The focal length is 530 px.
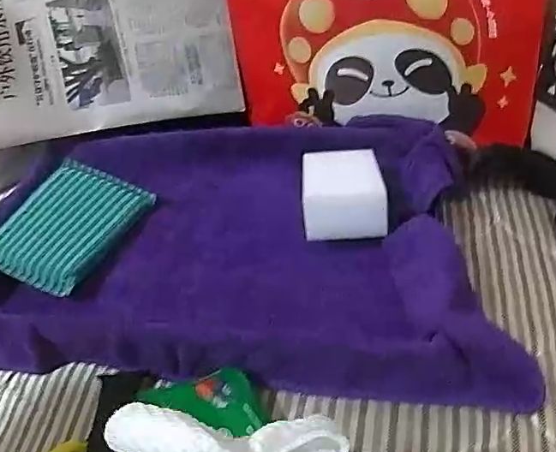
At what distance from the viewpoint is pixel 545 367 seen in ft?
0.84

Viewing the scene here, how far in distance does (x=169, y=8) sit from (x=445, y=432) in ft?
1.15

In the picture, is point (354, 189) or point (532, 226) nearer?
point (354, 189)

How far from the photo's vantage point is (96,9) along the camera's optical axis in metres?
0.39

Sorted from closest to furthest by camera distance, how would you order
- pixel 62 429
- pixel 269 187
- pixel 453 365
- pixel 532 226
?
pixel 453 365, pixel 62 429, pixel 532 226, pixel 269 187

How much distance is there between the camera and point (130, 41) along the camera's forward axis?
403mm

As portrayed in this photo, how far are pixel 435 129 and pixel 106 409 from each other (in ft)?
0.94

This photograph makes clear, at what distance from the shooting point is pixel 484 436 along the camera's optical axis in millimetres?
230

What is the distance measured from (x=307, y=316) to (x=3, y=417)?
19.5 cm

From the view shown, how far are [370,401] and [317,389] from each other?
1.11 inches

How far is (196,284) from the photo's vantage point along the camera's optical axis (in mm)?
331

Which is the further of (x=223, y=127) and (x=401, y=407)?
(x=223, y=127)

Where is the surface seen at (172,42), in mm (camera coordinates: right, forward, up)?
(-80, 400, 150)

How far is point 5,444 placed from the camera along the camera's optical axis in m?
0.26

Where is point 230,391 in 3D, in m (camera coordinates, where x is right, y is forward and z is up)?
(-0.023, 0.247, -0.080)

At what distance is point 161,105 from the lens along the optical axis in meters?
0.43

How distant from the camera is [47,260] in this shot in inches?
13.33
